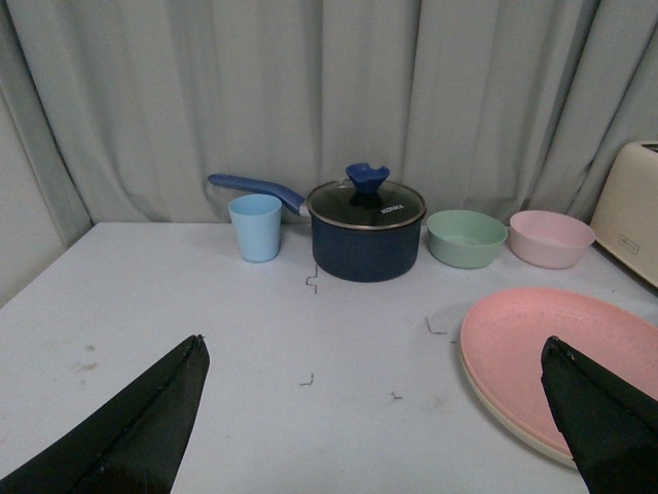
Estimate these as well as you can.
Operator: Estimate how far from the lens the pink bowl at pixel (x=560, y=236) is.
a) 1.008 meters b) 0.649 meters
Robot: b
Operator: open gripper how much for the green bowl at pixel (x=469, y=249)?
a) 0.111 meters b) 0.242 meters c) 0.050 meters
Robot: a
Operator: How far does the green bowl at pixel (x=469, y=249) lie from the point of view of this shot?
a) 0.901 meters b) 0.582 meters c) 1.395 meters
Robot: b
